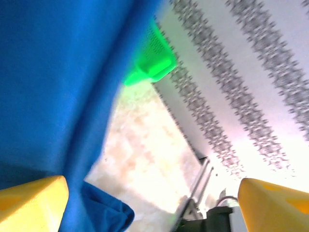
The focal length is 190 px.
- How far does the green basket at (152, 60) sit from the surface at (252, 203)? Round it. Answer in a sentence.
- The 3D distance between the surface at (252, 203) and the green basket at (152, 60) comes to 0.63 meters.
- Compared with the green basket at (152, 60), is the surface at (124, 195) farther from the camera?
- No
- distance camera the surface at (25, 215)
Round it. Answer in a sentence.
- From the lens, the surface at (25, 215) is about 0.07 meters away.
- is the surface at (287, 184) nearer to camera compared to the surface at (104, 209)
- No
